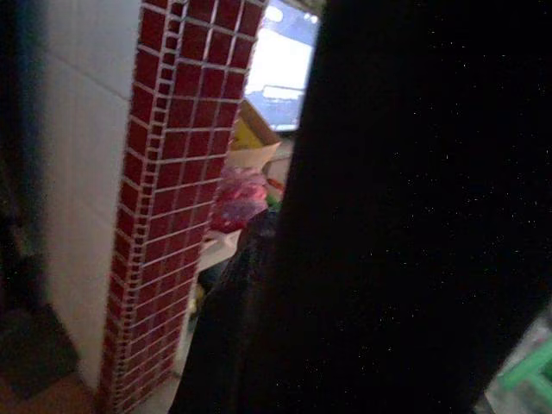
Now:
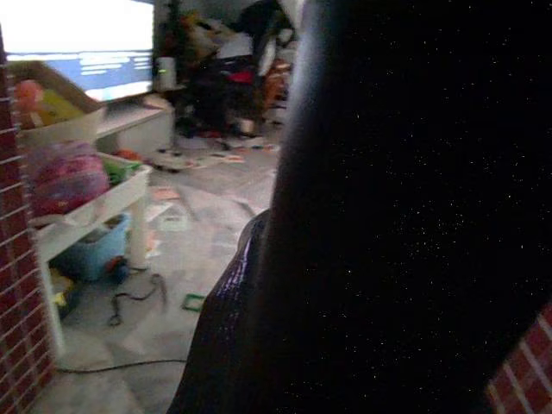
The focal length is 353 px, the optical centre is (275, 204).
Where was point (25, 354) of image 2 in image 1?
[158, 350]
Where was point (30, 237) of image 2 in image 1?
[199, 250]
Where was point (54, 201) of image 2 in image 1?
[222, 220]
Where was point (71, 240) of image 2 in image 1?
[221, 257]
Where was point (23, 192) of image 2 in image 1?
[210, 210]
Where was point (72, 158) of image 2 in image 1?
[248, 184]
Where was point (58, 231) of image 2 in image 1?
[216, 248]
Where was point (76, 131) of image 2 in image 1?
[254, 160]
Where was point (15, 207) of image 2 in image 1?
[200, 221]
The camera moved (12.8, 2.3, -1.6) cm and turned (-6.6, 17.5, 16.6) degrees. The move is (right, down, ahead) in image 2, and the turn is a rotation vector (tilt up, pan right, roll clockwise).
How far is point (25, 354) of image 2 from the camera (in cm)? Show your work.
In image 1: (158, 350)
Lens distortion: small
With the camera's turn undone = (158, 350) rotated by (6.6, -17.5, -16.6) degrees = (81, 367)
Parallax in x = 81 - 25 = 56 px
Pixels from centre = 81 - 275 = -194 px
Depth = (focal length * move right - pixels from centre * move ahead) / parallax = (353 * 12.8 - (-194) * (-1.6)) / 56 = (4518.4 - 310.4) / 56 = 4208 / 56 = 75.1 cm
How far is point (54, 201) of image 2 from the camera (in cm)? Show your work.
In image 1: (222, 220)
Lens distortion: small
With the camera's turn undone = (222, 220) rotated by (6.6, -17.5, -16.6) degrees = (106, 212)
Parallax in x = 106 - 54 = 52 px
Pixels from centre = 106 - 275 = -169 px
Depth = (focal length * move right - pixels from centre * move ahead) / parallax = (353 * 12.8 - (-169) * (-1.6)) / 52 = (4518.4 - 270.4) / 52 = 4248 / 52 = 81.7 cm
